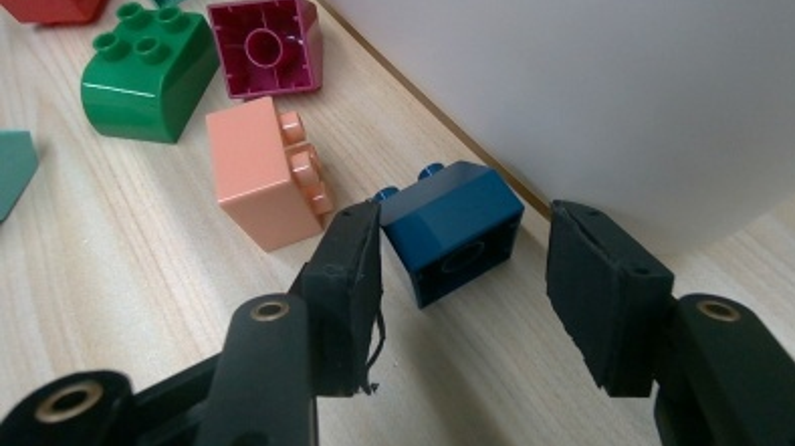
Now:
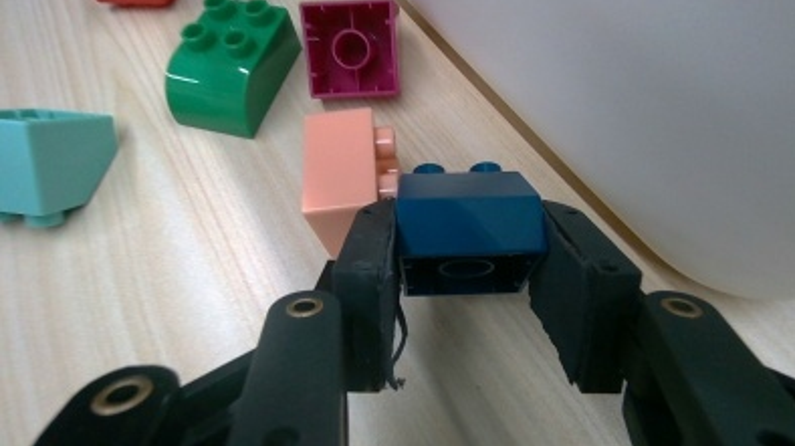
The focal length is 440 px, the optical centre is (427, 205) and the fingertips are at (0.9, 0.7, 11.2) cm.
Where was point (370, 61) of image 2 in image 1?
[286, 59]
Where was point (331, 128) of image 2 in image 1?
[236, 119]
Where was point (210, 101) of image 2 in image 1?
[127, 109]
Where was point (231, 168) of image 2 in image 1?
[153, 174]
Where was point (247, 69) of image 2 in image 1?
[161, 74]
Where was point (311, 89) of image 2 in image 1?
[229, 90]
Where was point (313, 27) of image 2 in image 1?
[223, 28]
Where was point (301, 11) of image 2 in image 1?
[210, 13]
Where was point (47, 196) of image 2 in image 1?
out of view
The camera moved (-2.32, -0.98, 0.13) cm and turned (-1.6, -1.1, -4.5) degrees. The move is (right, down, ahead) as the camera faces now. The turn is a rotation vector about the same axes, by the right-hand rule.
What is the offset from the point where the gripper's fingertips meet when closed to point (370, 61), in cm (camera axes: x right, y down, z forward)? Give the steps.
In image 1: (286, 59)
Lens distortion: small
With the camera's turn undone = (286, 59) rotated by (1.6, 1.1, 4.5) degrees = (306, 36)
Parallax in x = 306 - 370 = -64 px
Pixels from centre = 306 - 427 = -121 px
Depth = (focal length * move right - pixels from centre * move ahead) / parallax = (440 * (-2.32) - (-121) * 0.13) / (-64) = (-1020.8 - (-15.73)) / (-64) = -1005.07 / (-64) = 15.7 cm
Right of the camera = (x - centre x) * depth / focal length = (370 - 427) * 15.7 / 440 = -2.0 cm
Down from the camera = (y - centre y) * depth / focal length = (61 - 205) * 15.7 / 440 = -5.1 cm
Offset = (right, down, depth) - fingertips = (-2.0, -5.1, 15.7) - (0.9, 0.7, 11.2) = (-2.9, -5.8, 4.5) cm
Between the fingers? no
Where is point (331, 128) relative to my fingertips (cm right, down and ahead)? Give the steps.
In image 1: (236, 119)
Lens distortion: small
With the camera's turn undone = (236, 119) rotated by (1.6, 1.1, 4.5) degrees = (253, 93)
Parallax in x = 253 - 331 = -78 px
Pixels from centre = 253 - 427 = -174 px
Depth = (focal length * move right - pixels from centre * move ahead) / parallax = (440 * (-2.32) - (-174) * 0.13) / (-78) = (-1020.8 - (-22.62)) / (-78) = -998.18 / (-78) = 12.8 cm
Right of the camera = (x - centre x) * depth / focal length = (331 - 427) * 12.8 / 440 = -2.8 cm
Down from the camera = (y - centre y) * depth / focal length = (128 - 205) * 12.8 / 440 = -2.2 cm
Offset = (right, down, depth) - fingertips = (-2.8, -2.2, 12.8) - (0.9, 0.7, 11.2) = (-3.7, -2.9, 1.6) cm
Between the fingers? no
